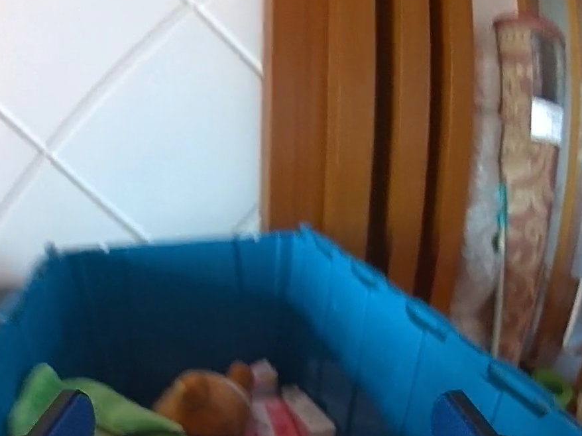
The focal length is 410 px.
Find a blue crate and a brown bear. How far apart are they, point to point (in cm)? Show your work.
Blue crate: pixel (205, 298), depth ≈ 63.4 cm
Brown bear: pixel (205, 397), depth ≈ 39.5 cm
Difference across the image ≈ 9.1 cm
Depth difference = 63.4 − 39.5 = 23.9 cm
Total distance = √(difference across the image² + depth difference²) = √(9.1² + 23.9²) = 25.6 cm
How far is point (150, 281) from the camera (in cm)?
60.4
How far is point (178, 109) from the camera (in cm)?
76.4
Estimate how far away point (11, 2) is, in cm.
57.0
